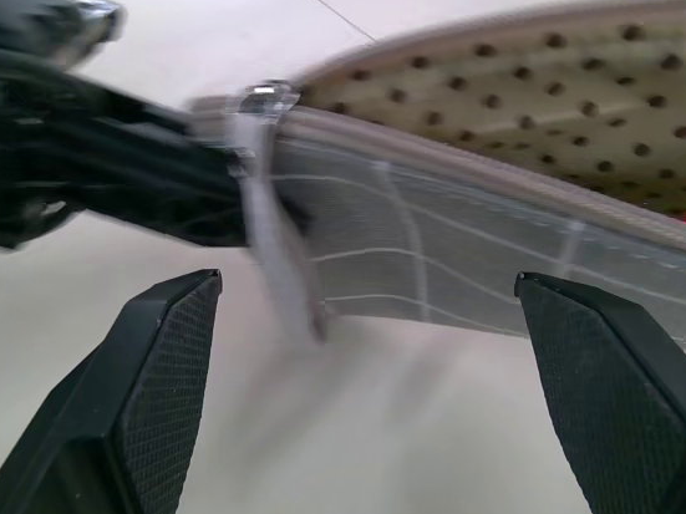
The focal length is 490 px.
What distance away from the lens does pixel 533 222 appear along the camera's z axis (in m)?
0.11

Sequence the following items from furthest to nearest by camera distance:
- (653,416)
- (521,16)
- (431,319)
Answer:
(431,319) → (521,16) → (653,416)

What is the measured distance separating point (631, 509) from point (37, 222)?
14.1 centimetres

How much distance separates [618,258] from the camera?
11.6cm

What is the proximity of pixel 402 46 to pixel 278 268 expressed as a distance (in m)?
0.06

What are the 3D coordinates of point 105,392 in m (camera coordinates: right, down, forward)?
(-0.030, 0.017, 0.060)

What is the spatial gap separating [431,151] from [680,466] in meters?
0.07

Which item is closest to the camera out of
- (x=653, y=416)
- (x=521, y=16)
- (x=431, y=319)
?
(x=653, y=416)

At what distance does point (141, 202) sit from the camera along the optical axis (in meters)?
0.12

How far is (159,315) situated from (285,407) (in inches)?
5.24

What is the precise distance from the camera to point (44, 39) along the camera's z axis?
0.11 m

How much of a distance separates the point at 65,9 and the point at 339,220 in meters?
0.09

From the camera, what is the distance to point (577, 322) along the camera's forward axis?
0.269ft

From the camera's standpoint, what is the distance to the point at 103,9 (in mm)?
133

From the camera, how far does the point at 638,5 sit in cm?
10.1

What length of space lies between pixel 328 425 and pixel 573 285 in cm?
12.9

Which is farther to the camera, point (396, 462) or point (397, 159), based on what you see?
point (396, 462)

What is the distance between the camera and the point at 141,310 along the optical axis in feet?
0.24

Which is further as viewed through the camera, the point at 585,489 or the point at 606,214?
the point at 606,214

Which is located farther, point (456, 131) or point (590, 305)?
point (456, 131)

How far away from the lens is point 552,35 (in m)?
0.10

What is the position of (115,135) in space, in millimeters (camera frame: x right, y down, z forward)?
(-56, -30, 116)

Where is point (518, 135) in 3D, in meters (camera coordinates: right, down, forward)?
(0.043, -0.030, 0.120)
